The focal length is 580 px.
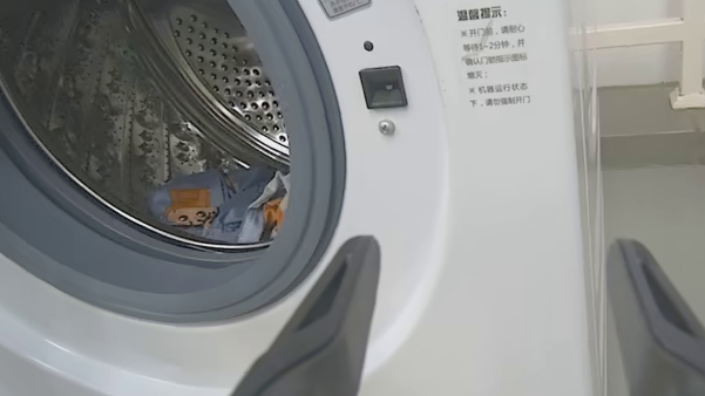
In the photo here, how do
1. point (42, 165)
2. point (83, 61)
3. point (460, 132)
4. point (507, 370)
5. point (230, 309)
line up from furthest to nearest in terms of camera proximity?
point (83, 61) → point (42, 165) → point (230, 309) → point (507, 370) → point (460, 132)

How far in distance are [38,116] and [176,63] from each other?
21.2cm

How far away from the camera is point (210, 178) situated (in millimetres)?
627

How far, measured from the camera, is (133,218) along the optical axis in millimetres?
527

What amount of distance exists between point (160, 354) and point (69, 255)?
9.8cm

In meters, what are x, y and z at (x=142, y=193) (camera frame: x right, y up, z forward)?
(-0.201, 0.005, 0.617)

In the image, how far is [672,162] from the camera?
933 millimetres

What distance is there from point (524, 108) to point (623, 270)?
0.577 feet

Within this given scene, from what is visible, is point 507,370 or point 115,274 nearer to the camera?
point 507,370

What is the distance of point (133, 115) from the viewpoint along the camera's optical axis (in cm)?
67.9

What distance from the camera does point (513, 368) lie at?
0.34 meters

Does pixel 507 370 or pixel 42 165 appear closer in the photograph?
pixel 507 370

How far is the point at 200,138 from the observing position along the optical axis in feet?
2.30

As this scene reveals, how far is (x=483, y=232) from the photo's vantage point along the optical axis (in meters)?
0.29

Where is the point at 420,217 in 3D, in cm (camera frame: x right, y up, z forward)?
(3.9, -1.1, 32.3)

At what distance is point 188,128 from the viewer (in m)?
0.71

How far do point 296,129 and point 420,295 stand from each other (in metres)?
0.12

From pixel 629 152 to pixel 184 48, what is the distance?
28.72 inches

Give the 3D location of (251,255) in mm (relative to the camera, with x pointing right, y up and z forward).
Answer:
(-76, -45, 478)

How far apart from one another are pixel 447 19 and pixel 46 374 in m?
0.45

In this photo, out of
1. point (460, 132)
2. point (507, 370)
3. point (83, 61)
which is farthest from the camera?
point (83, 61)

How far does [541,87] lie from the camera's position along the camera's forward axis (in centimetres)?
24.3

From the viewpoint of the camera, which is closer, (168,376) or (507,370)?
(507,370)
